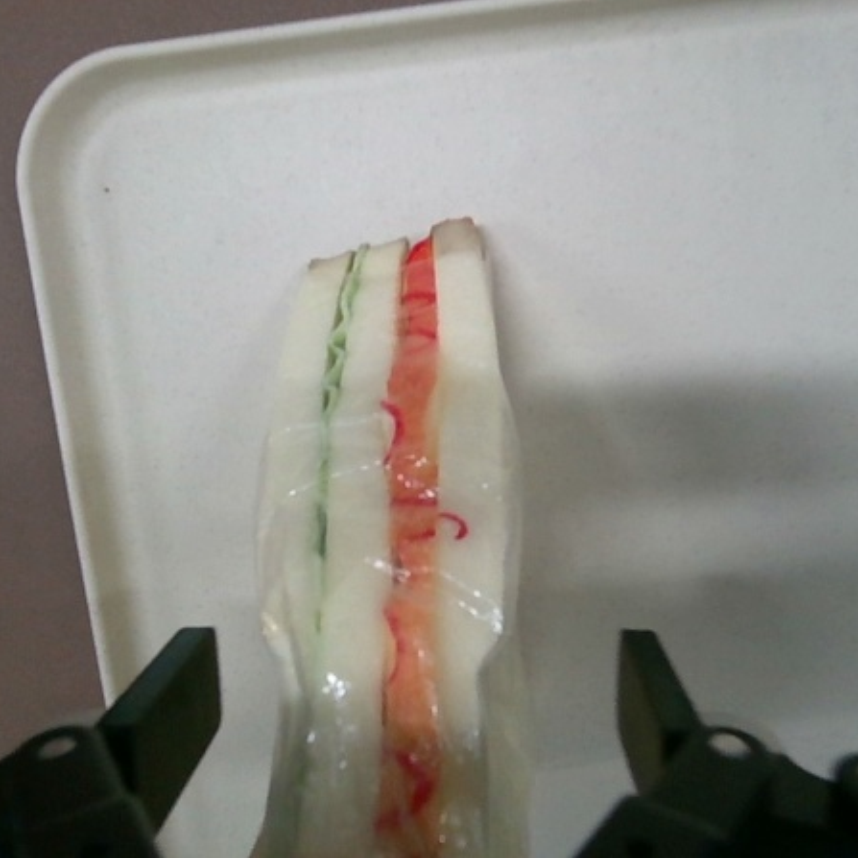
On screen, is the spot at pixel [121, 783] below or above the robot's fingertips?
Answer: Below
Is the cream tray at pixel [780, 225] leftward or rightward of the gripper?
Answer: Right
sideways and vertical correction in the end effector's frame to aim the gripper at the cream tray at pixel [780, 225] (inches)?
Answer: 3.5 in to the right, then 3.7 in up
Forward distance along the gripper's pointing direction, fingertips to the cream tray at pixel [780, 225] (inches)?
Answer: 1.6 in
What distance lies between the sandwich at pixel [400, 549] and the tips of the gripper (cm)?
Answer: 3.8 cm
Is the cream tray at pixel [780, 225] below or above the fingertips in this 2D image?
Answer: Above
